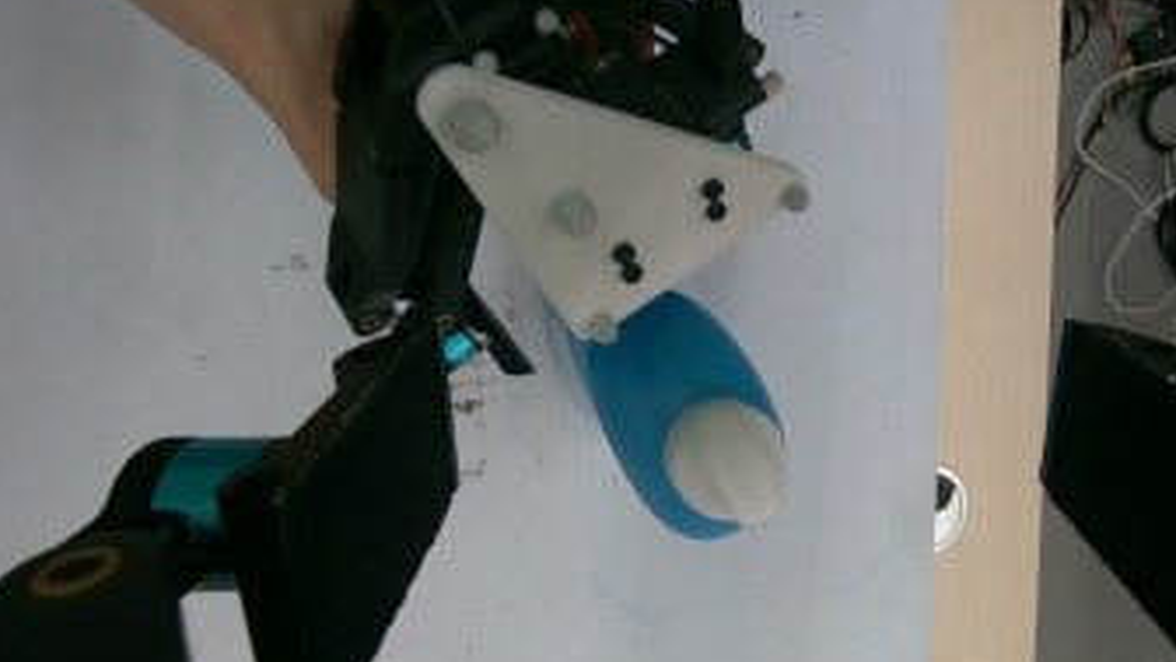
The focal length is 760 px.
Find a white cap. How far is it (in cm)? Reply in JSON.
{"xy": [726, 450], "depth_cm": 20.7}
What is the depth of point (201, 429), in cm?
35.1
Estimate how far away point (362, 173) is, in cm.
17.0
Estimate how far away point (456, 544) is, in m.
0.384
